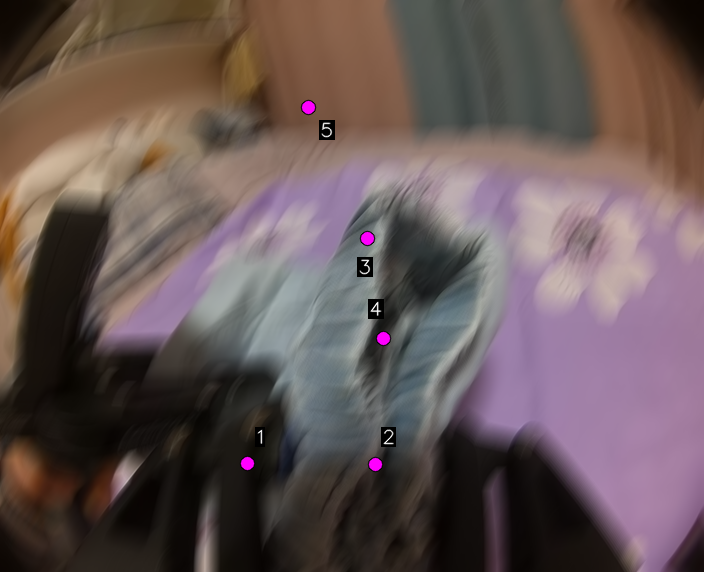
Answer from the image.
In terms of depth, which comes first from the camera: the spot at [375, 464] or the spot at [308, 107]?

Looks like the spot at [375, 464].

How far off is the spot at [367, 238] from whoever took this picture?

8.2 centimeters from the camera.

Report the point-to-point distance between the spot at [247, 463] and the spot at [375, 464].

Roughly 3.8 centimeters.

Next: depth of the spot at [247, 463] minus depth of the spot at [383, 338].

My estimate is -3.1 centimeters.

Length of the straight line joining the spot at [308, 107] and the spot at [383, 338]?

Estimated: 148.4 centimeters.

